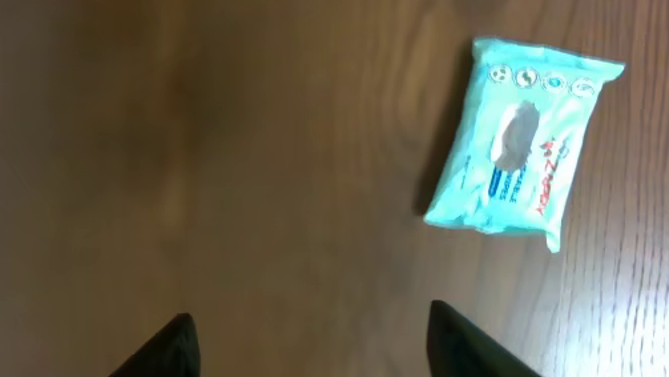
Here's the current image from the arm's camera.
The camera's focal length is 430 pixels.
1. Guess how far the point at 105,60 is from the lens. Roughly is fine.
13 in.
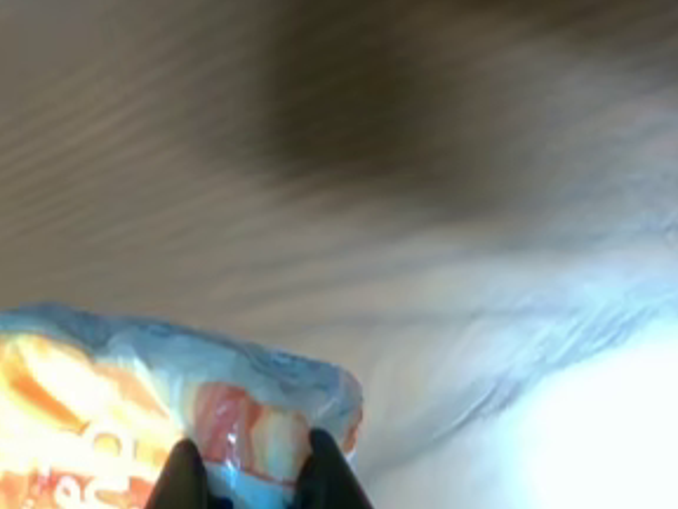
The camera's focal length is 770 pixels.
2. Guess how far the point at 589,371 is from the lens. Roughly is fine.
7 in.
